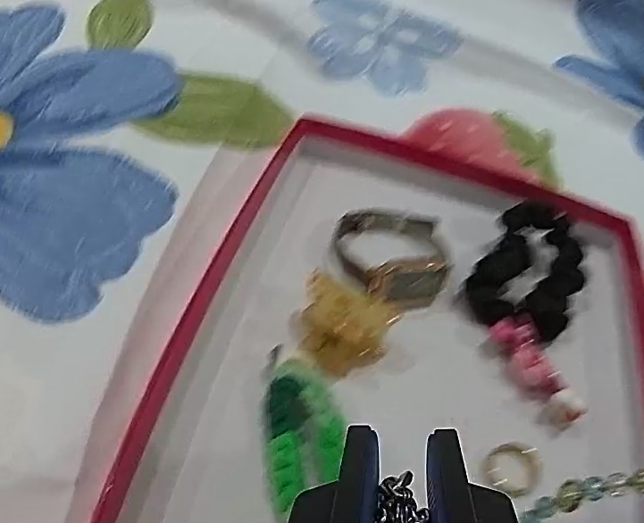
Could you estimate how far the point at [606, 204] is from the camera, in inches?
13.5 in

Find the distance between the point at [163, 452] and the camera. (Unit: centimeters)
19.3 cm

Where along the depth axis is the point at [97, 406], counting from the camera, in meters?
0.197 m

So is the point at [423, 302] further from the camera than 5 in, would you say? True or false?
true

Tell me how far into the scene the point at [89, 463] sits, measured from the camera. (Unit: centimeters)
18.2 cm

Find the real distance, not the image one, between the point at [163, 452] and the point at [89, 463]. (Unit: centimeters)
2.9 cm

